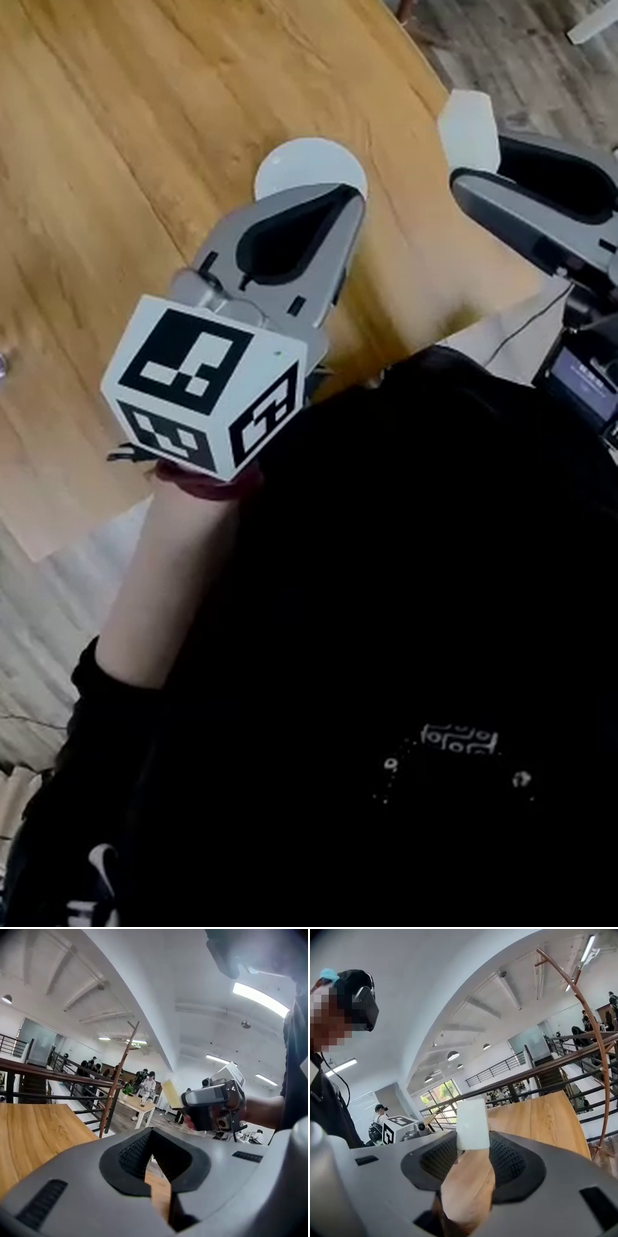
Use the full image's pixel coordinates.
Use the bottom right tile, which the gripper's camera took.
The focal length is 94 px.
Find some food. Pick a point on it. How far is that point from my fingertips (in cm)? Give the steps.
Where the fingertips would meet: at (467, 1130), depth ≈ 10.7 cm
Food: at (473, 1125), depth ≈ 10.7 cm
Forward = object depth - fingertip depth = 10.7 - 10.7 = 0.0 cm
Right of the fingertips ≈ 0.7 cm
Down from the fingertips ≈ -0.6 cm
Total distance = √(forward² + right² + down²) = √(0.0² + 0.7² + (-0.6)²) = 0.9 cm
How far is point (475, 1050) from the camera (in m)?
6.050
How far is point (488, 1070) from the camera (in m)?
6.363
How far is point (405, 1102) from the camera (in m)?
2.924
